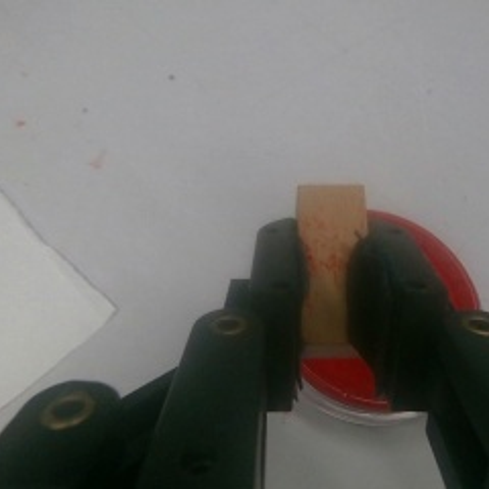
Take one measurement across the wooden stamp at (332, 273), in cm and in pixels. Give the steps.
Real size ≈ 3.7 cm
Edge pixels: (332, 186), (332, 357)
Apparent size = 357 − 186 = 171 px
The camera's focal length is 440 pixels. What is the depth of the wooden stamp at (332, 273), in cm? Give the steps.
Distance from the camera = focal length × real size ÷ apparent size = 440 × 3.7 ÷ 171 = 9.5 cm
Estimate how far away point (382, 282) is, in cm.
8.2
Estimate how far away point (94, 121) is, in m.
0.205
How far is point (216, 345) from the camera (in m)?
0.067
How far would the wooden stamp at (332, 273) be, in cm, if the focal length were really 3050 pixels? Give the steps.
Distance from the camera = focal length × real size ÷ apparent size = 3050 × 3.7 ÷ 171 = 66.0 cm
